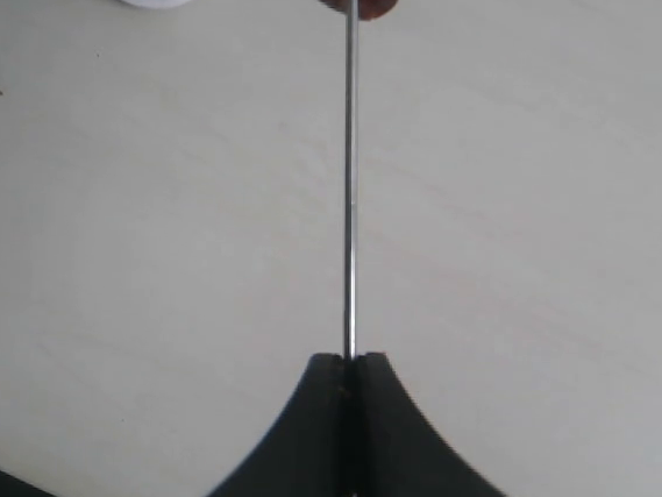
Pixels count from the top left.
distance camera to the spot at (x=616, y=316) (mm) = 271
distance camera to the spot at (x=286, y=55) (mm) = 280
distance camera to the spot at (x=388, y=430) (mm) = 86
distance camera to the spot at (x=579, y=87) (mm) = 272
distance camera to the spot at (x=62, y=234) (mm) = 284
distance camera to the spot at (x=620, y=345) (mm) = 270
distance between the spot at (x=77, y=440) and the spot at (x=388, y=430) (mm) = 245
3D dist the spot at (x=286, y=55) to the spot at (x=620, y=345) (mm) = 211
